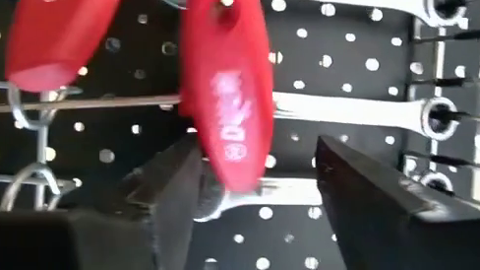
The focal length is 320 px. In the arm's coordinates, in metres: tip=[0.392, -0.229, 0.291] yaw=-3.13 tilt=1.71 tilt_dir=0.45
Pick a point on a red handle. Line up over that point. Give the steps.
Red handle: at (240, 173)
Going straight down, the gripper lands at: (248, 149)
Error right in the image ≈ 0.000 m
Error up in the image ≈ 0.008 m, after correcting for the viewing angle (in raw pixels, the point is below the landing spot)
Image right, in the arm's axes = (cos(yaw), sin(yaw)) = (cos(-3.13), sin(-3.13)) = (-1.000, -0.012)
Image up, in the arm's axes = (-sin(yaw), cos(yaw)) = (0.012, -1.000)
Move = error right × image right + error up × image up = 0.000 × (-1.000, -0.012) + 0.008 × (0.012, -1.000) = (0.000, -0.008) m
Target = tip + move = (0.392, -0.229) + (0.000, -0.008) = (0.392, -0.237) m
Distance to move = √(0.000² + (-0.008)²) = 0.008 m
Lined up already (within 0.02 m)? 0.008 < 0.02, so yes
